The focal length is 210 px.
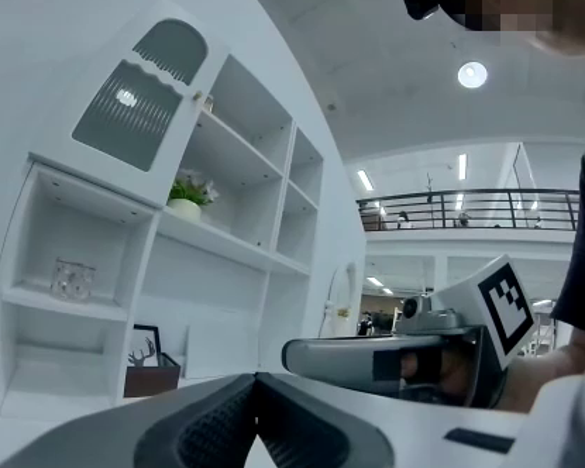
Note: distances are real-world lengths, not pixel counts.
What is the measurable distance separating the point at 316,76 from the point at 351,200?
3.635m

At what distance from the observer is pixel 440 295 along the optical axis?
0.163 m

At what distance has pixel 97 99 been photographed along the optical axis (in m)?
0.300

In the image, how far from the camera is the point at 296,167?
1.200 m

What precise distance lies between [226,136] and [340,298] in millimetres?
1666

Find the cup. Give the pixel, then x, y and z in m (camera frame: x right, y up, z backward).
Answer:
(72, 279), at (-0.425, -0.077, -0.273)

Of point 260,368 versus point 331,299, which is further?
point 331,299

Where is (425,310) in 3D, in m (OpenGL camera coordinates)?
(0.114, -0.061, -0.163)

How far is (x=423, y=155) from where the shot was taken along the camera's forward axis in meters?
4.942

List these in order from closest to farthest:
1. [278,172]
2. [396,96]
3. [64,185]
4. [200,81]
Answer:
[64,185]
[200,81]
[278,172]
[396,96]

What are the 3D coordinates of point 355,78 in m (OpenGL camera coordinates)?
(1.457, 3.347, -4.188)

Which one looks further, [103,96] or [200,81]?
[200,81]

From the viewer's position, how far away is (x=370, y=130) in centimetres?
499.9

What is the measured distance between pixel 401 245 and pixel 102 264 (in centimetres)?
475.6

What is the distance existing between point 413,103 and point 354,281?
452.6 centimetres

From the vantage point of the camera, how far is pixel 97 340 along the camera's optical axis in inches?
16.09

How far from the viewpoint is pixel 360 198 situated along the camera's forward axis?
5.620 m

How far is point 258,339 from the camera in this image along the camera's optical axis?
98.1 cm
